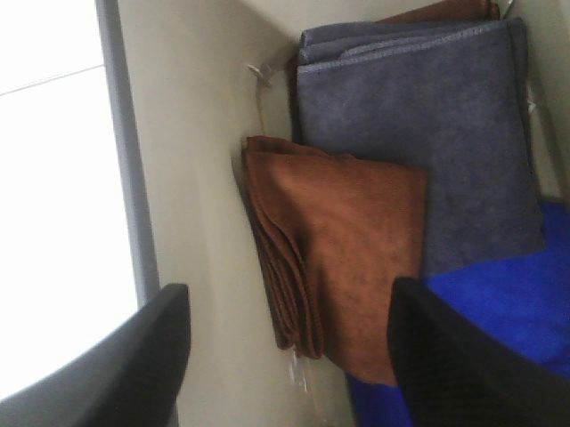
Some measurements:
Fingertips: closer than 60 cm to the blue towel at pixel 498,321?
Yes
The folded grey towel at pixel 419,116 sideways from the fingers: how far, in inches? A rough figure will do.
Right 4 in
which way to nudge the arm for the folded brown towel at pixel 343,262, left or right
Right
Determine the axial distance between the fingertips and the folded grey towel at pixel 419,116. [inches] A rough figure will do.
Roughly 9 in
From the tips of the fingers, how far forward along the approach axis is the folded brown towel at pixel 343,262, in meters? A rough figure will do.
Roughly 0.16 m
